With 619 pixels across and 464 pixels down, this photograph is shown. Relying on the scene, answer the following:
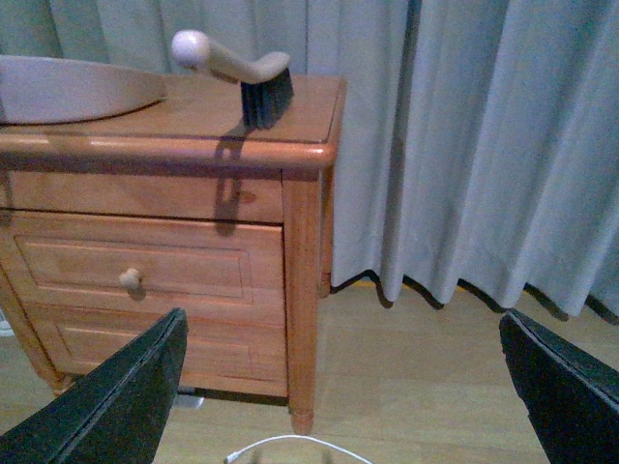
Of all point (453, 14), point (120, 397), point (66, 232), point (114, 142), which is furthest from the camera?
point (453, 14)

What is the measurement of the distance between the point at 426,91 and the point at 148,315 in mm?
588

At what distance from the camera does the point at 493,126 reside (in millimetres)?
687

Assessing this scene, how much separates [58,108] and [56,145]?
2.15 inches

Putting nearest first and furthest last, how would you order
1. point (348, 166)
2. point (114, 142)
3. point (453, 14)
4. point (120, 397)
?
point (120, 397), point (114, 142), point (453, 14), point (348, 166)

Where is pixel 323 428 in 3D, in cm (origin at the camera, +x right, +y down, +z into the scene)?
(2.4, 33.6, 67.0)

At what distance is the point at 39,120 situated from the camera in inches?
15.64

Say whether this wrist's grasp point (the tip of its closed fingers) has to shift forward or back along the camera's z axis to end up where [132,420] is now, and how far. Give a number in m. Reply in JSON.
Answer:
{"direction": "back", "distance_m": 0.024}

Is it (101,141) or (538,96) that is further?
(538,96)

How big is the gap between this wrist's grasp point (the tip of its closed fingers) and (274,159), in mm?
272

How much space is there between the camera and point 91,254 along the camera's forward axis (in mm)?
463

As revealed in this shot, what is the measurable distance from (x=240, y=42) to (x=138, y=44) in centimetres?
18.7

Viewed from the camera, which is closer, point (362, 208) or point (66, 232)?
point (66, 232)

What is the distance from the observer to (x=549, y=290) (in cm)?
91.6

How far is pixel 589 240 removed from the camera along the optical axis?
0.796m

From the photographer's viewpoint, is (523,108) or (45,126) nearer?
(45,126)

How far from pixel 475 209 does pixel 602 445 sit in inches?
30.41

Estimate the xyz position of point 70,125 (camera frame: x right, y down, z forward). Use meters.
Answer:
(-0.255, -0.119, 0.406)

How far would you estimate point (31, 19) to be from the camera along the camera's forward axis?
66.5 cm

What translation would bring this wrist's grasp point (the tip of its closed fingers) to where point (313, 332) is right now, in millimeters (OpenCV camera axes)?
(-3, 101, 398)

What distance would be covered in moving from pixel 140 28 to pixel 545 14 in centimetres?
68.6

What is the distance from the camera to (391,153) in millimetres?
795

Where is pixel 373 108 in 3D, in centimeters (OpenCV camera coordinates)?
(12.3, -24.7, 74.3)

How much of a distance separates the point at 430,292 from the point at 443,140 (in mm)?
385

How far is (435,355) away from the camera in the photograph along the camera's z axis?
83.6cm

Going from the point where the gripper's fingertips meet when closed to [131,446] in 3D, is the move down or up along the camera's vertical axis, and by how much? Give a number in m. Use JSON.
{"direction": "down", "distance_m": 0.020}

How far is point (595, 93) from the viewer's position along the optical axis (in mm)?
658
